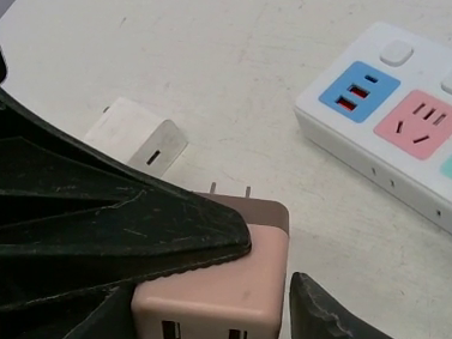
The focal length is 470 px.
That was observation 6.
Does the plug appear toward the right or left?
Left
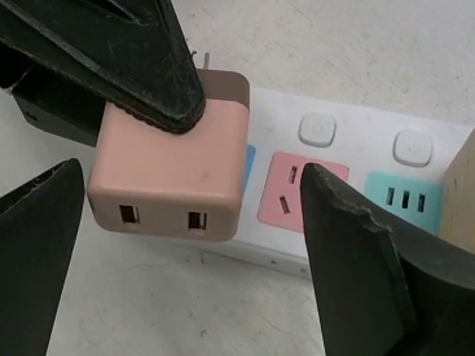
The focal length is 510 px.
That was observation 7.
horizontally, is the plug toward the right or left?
Left
